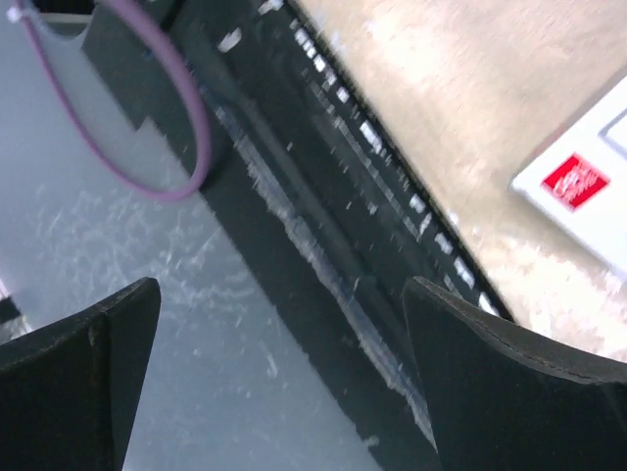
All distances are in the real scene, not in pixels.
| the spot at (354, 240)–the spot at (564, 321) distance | 9.3 centimetres |
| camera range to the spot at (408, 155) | 18.5 centimetres |
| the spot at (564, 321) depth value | 17.5 centimetres |
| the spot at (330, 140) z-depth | 19.9 centimetres |
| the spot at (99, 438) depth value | 9.8 centimetres |
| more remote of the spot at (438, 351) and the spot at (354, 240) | the spot at (354, 240) |
